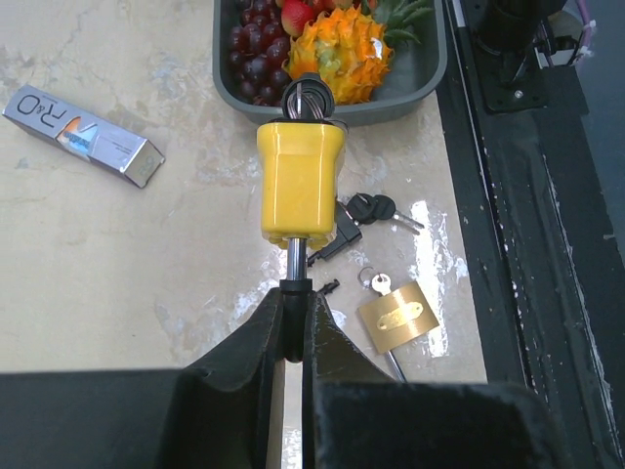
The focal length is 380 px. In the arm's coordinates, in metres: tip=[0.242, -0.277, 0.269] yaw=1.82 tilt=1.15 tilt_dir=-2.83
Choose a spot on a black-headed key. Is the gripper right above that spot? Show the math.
Black-headed key: at (385, 210)
Spot straight below the gripper: (297, 300)
Gap right in the image ≈ 0.054 m
Gap up in the image ≈ 0.130 m
Image right, in the arm's axes = (cos(yaw), sin(yaw)) = (cos(1.82), sin(1.82)) = (-0.247, 0.969)
Image up, in the arm's axes = (-sin(yaw), cos(yaw)) = (-0.969, -0.247)
Move = gap right * image right + gap up * image up = 0.054 * (-0.247, 0.969) + 0.130 * (-0.969, -0.247) = (-0.139, 0.020) m
New position = tip + move = (0.242, -0.277) + (-0.139, 0.020) = (0.103, -0.257) m
Distance to move = sqrt((-0.139)^2 + 0.020^2) = 0.140 m
Lined up (within 0.02 m)? 0.140 >= 0.02, so no
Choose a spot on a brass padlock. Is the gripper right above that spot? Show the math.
Brass padlock: at (400, 317)
Spot straight below the gripper: (297, 300)
Gap right in the image ≈ 0.062 m
Gap up in the image ≈ 0.017 m (measured in the arm's xy plane; from this camera angle, the point appears below the landing spot)
Image right, in the arm's axes = (cos(yaw), sin(yaw)) = (cos(1.82), sin(1.82)) = (-0.247, 0.969)
Image up, in the arm's axes = (-sin(yaw), cos(yaw)) = (-0.969, -0.247)
Move = gap right * image right + gap up * image up = 0.062 * (-0.247, 0.969) + 0.017 * (-0.969, -0.247) = (-0.032, 0.056) m
New position = tip + move = (0.242, -0.277) + (-0.032, 0.056) = (0.210, -0.221) m
Distance to move = sqrt((-0.032)^2 + 0.056^2) = 0.064 m
Lined up (within 0.02 m)? 0.064 >= 0.02, so no
